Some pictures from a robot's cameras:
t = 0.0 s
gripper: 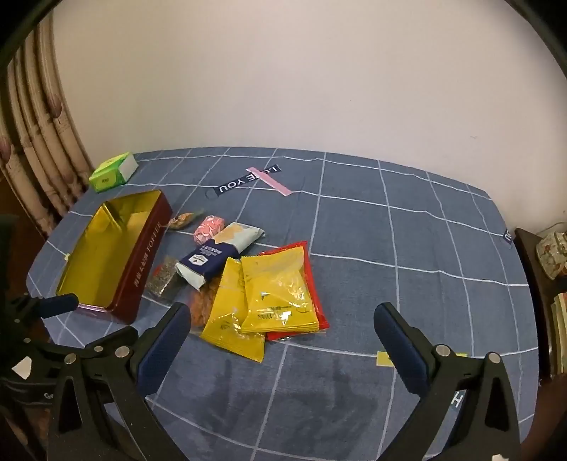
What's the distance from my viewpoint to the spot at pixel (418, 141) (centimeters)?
It's 38.3 centimeters away.
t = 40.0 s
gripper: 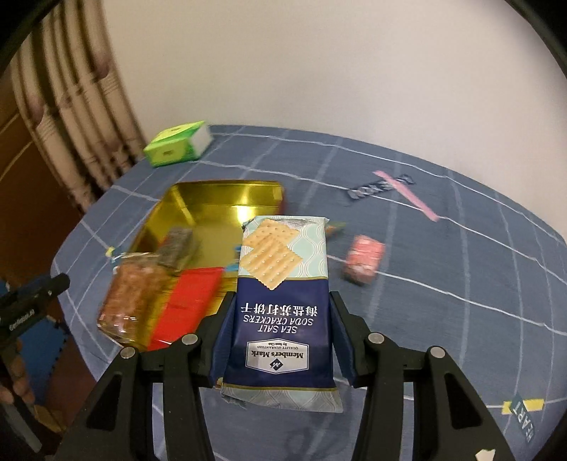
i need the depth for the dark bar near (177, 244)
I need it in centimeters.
It's roughly 24.9 centimeters from the lens.
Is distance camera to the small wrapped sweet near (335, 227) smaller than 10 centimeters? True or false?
false
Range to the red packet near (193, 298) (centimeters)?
I'd estimate 19.9 centimeters.
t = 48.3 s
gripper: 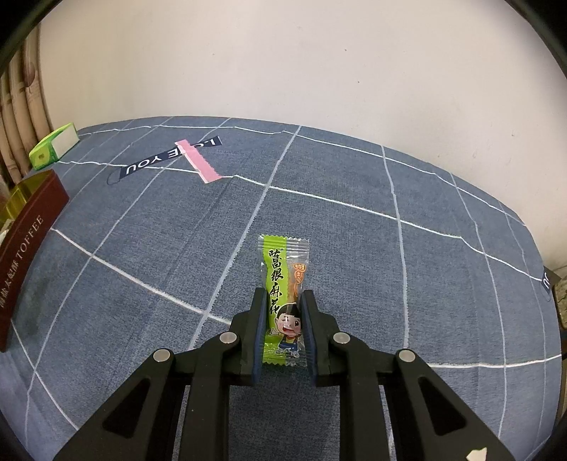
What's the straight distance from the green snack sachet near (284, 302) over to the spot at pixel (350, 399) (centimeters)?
Around 6.8 centimeters, point to point.
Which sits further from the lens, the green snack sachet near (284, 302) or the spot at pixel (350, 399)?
That would be the green snack sachet near (284, 302).
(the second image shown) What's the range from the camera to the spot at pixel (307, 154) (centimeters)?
Its depth is about 38.4 centimeters.
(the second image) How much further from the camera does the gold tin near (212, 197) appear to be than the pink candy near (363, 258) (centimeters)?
It's 9.1 centimeters farther away.
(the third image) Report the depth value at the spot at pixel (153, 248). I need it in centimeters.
Approximately 14.5 centimeters.
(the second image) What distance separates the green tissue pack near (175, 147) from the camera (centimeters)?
That's 39.6 centimeters.
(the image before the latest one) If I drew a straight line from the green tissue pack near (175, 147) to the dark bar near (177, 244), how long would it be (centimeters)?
Best guess: 27.0 centimeters.
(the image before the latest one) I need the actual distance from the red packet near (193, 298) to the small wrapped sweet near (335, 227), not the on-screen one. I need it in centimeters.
They're about 18.3 centimeters apart.
